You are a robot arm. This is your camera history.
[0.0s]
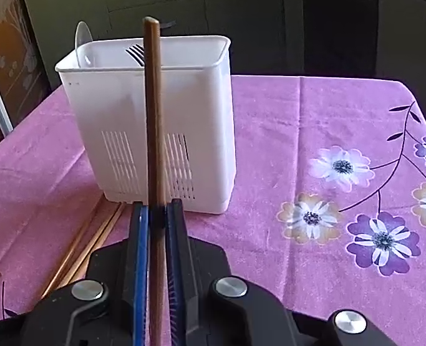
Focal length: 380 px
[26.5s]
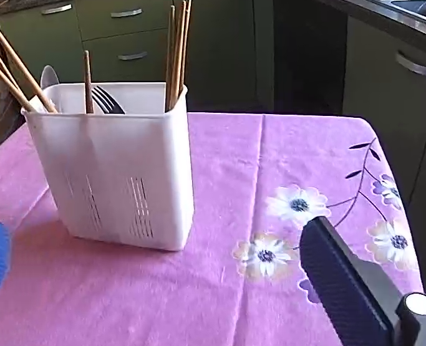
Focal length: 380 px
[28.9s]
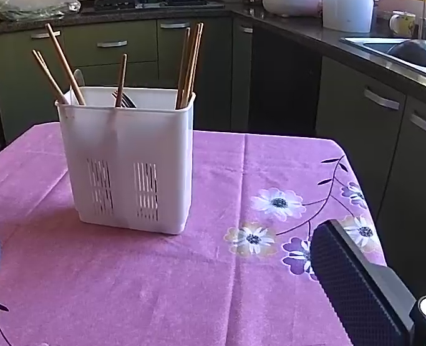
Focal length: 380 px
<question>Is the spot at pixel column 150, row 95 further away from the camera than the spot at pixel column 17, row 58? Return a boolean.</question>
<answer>false</answer>
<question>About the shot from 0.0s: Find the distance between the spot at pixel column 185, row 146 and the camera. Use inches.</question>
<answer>The spot at pixel column 185, row 146 sits about 12.6 in away.</answer>
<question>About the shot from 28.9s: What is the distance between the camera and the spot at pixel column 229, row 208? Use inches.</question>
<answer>Estimated at 19.6 in.</answer>
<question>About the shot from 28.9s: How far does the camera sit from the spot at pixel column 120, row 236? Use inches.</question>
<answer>Roughly 17.3 in from the viewpoint.</answer>
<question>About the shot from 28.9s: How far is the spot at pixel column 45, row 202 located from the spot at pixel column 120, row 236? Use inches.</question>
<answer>~5.1 in</answer>
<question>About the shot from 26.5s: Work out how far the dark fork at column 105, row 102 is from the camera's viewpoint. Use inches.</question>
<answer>13.6 in or so.</answer>
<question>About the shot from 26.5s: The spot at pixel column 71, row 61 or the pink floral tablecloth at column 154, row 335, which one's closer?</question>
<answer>The pink floral tablecloth at column 154, row 335 is in front.</answer>
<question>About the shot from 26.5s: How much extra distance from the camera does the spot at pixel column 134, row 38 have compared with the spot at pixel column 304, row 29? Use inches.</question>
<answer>Roughly 18.4 in farther from the camera.</answer>
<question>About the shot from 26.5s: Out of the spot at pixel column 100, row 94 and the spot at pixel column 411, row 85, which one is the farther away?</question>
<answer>I think the spot at pixel column 411, row 85.</answer>
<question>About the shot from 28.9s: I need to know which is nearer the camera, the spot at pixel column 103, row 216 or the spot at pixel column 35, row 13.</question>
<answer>I'd say the spot at pixel column 103, row 216.</answer>
